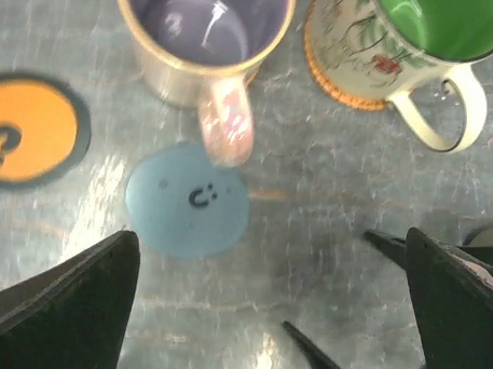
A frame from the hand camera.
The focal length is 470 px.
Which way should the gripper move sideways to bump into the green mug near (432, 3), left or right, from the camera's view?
right
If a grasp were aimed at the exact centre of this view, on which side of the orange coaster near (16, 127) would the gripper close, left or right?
right
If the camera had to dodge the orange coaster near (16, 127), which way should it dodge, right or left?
right
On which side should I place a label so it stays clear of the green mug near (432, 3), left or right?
left
